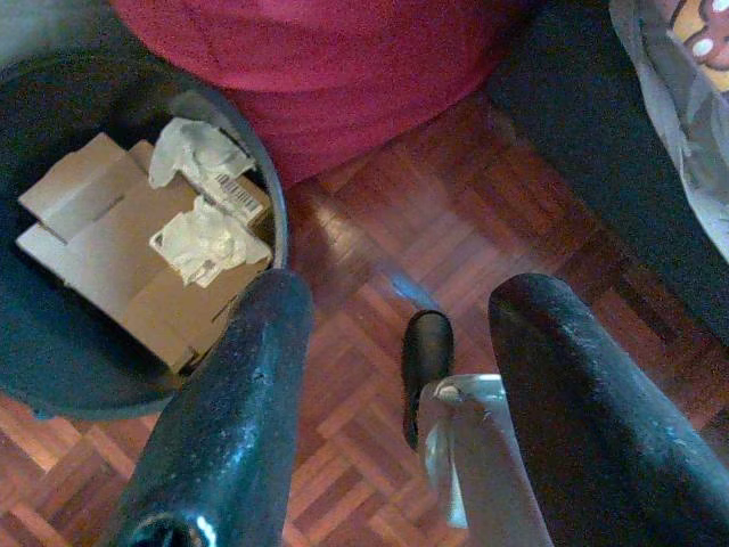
Query: In three-dimensional space, how far apart are pixel column 461, row 19 and pixel column 149, row 135 (cm)? Return JSON.
Result: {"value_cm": 33.1}
Query: Now determine: pixel column 712, row 158 or pixel column 149, row 135, which is farther from the camera? Return JSON.
Result: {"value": "pixel column 149, row 135"}
Query: What depth would a depth sensor at the camera report for pixel column 156, row 238 (cm)? Return JSON.
Result: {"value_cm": 49.1}
Query: the depth at pixel column 461, row 19 (cm)? Return JSON.
Result: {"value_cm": 40.9}
Query: Is pixel column 387, row 473 less than 30 cm from the camera? Return JSON.
Result: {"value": false}
Query: Which is the more distant of pixel column 706, row 172 and pixel column 48, row 205? Return JSON.
Result: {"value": "pixel column 48, row 205"}
